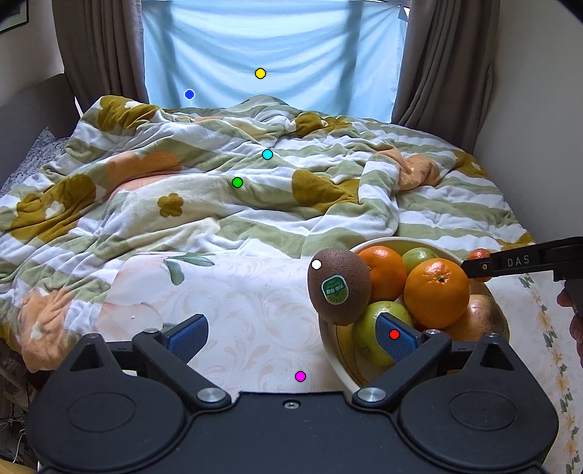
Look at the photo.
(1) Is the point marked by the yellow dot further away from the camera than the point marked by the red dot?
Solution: Yes.
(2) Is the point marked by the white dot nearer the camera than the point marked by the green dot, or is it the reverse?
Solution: The point marked by the white dot.
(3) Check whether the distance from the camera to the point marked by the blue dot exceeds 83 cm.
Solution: Yes.
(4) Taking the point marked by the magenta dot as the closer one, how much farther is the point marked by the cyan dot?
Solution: 49.5 cm.
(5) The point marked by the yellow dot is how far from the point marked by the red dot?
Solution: 137.1 cm.
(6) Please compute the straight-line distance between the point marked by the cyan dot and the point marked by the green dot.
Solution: 14.7 cm.
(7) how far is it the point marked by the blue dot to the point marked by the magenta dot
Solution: 144.2 cm.
